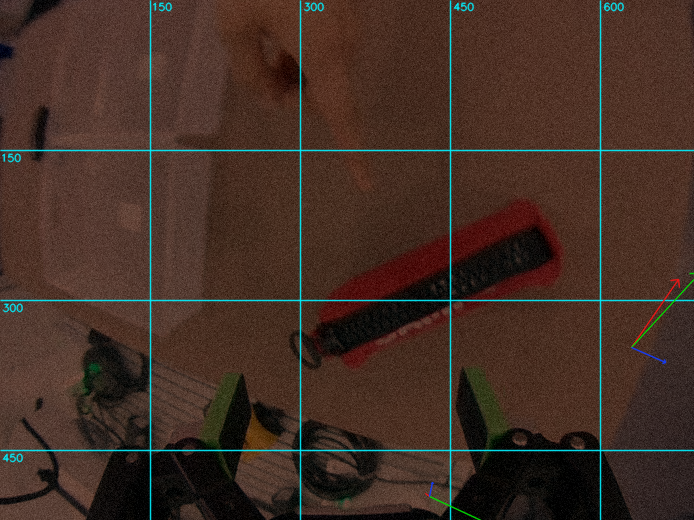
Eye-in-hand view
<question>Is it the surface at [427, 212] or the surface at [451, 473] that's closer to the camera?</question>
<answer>The surface at [427, 212]</answer>
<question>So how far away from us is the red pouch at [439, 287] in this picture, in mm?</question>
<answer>262 mm</answer>
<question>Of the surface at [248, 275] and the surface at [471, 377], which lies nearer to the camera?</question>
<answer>The surface at [471, 377]</answer>
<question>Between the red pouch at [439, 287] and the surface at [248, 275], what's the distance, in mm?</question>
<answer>243 mm</answer>
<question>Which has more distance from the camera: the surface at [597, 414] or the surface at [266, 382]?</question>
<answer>The surface at [266, 382]</answer>
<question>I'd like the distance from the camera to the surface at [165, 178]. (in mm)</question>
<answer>447 mm</answer>
